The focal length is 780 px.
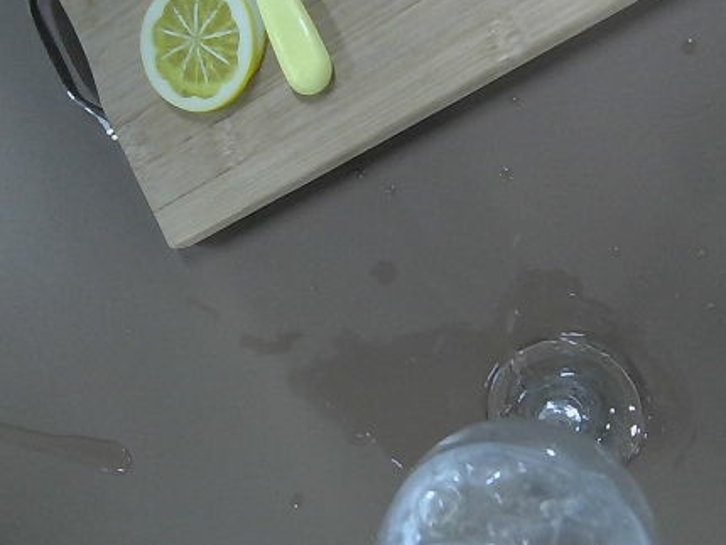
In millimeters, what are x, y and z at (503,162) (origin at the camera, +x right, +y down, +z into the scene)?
(62, -48, 345)

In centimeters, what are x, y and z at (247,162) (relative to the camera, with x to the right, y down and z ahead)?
(-5.4, -5.1, 36.6)

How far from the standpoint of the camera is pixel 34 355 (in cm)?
44.4

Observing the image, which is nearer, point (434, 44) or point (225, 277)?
point (434, 44)

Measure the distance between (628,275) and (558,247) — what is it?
0.106 ft

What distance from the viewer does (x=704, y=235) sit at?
0.322 metres

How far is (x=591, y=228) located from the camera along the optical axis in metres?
0.336

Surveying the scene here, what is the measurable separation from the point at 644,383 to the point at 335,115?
180mm

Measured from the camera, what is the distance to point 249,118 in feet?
1.190

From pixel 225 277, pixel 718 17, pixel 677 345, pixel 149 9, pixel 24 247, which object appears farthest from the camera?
pixel 24 247

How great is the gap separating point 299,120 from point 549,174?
0.114m

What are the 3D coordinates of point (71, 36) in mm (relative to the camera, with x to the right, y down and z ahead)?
(-148, -120, 403)

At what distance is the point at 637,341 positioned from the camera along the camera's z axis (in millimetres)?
336

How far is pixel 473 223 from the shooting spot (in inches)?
13.88

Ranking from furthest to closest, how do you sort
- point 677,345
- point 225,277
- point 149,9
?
1. point 225,277
2. point 149,9
3. point 677,345

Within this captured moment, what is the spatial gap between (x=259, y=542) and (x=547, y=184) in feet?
0.783

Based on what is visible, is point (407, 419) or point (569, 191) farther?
point (407, 419)

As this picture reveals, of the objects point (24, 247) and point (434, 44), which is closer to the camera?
point (434, 44)

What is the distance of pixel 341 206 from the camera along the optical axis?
1.220ft

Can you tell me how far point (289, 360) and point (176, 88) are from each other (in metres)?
0.141

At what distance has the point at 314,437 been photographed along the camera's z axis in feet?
1.291

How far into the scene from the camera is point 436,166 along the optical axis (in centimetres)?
35.5

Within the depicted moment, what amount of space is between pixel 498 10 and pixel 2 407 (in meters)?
0.351
